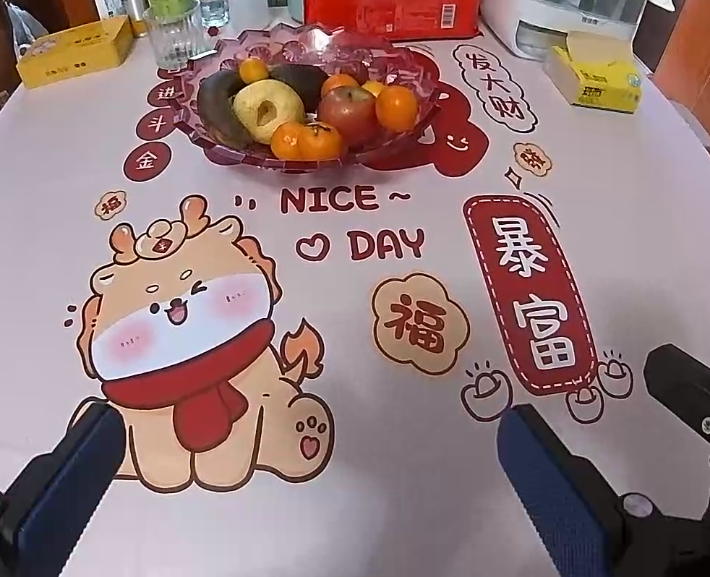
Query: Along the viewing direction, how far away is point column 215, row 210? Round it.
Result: 16 inches.
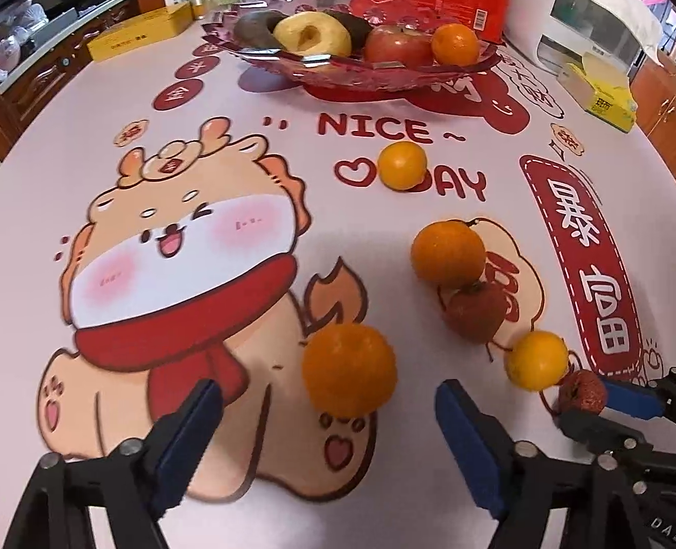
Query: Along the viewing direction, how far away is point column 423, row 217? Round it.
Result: 8 inches.
